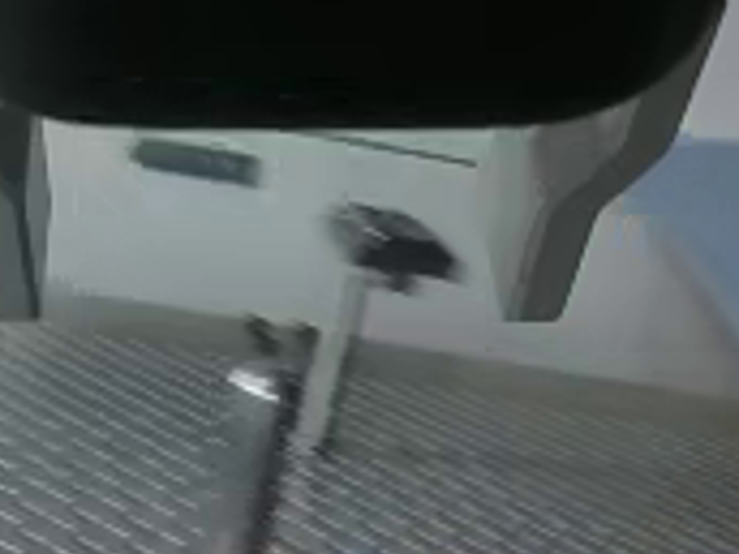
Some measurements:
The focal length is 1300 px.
[request] Estimate the camera's range to point (612, 255). Use inches.
[reply] 50 inches
[request] Which is the more faraway one, point (685, 285) or point (401, 538)?
[reply] point (685, 285)
[request] Depth estimate for the slim metal post at (332, 354), please. Use inches.
[reply] 23 inches
